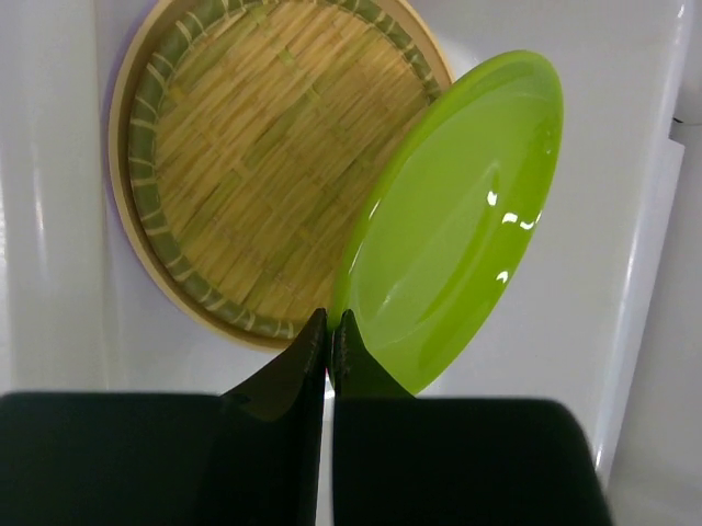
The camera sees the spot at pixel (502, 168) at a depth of 206 millimeters.
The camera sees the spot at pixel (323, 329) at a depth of 121 millimeters.
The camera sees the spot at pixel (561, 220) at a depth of 286 millimeters.
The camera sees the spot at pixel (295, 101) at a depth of 214 millimeters.
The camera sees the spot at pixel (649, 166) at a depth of 250 millimeters.
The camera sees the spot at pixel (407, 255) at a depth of 184 millimeters.
